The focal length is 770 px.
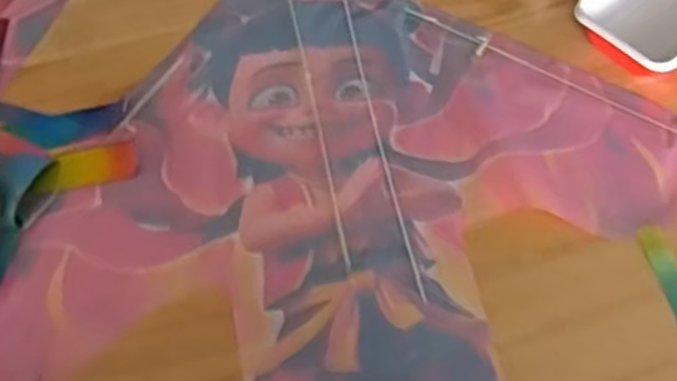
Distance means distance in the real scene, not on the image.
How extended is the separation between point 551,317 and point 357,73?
1.014ft

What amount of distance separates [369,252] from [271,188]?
4.45 inches

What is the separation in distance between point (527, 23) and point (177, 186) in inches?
14.65

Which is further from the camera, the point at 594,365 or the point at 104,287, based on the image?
the point at 104,287

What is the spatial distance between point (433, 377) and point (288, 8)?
417 millimetres

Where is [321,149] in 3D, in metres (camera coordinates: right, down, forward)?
(-0.012, -0.036, 0.723)

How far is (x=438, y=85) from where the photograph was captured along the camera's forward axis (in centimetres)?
73.9

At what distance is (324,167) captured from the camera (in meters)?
0.713

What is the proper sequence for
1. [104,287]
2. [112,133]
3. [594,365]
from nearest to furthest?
[594,365] < [104,287] < [112,133]

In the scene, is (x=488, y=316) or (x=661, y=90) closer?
(x=488, y=316)

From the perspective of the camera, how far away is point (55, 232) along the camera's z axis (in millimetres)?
715

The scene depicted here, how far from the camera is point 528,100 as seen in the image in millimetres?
705

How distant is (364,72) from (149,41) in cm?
21.8

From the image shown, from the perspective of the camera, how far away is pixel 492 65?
0.734 m

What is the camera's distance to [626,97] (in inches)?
27.38

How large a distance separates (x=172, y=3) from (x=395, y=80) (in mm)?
252

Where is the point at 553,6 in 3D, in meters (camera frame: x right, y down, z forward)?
(0.217, -0.185, 0.768)

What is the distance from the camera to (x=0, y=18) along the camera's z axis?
2.846ft

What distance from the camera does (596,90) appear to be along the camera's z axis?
70.4cm

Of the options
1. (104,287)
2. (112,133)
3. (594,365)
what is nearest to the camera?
(594,365)

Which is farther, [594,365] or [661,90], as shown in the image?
[661,90]

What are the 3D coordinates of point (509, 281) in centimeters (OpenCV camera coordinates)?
(14.1, 7.4, 61.8)

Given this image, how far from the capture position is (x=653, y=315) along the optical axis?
57.9 cm
